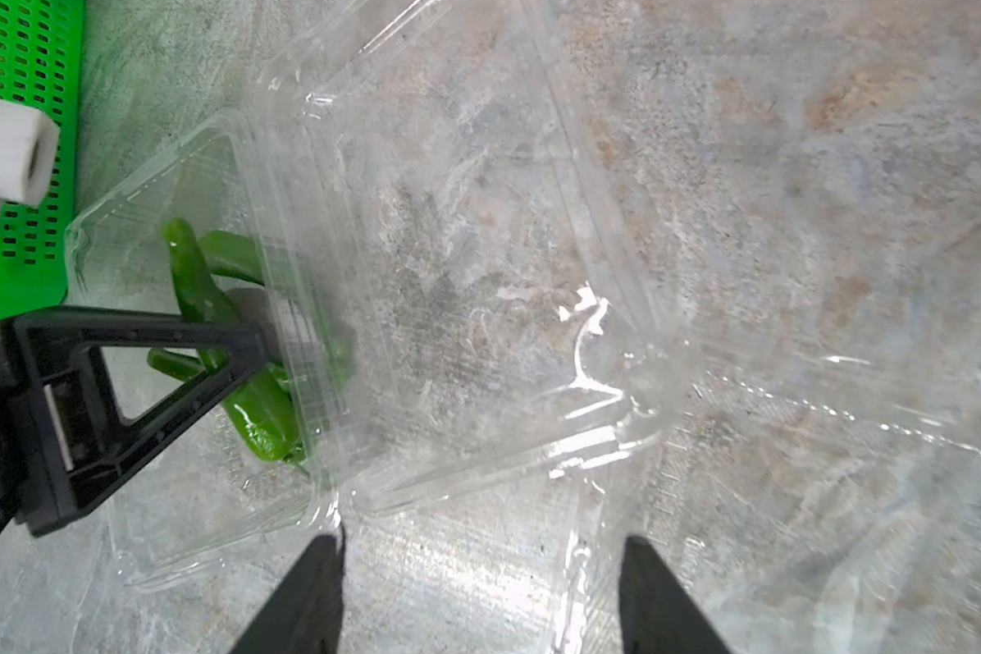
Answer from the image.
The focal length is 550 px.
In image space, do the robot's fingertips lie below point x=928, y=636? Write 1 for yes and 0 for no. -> 0
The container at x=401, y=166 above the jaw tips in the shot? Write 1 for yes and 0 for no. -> 1
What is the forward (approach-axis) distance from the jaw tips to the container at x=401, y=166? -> ~19.5 cm
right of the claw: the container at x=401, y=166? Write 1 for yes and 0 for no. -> 0
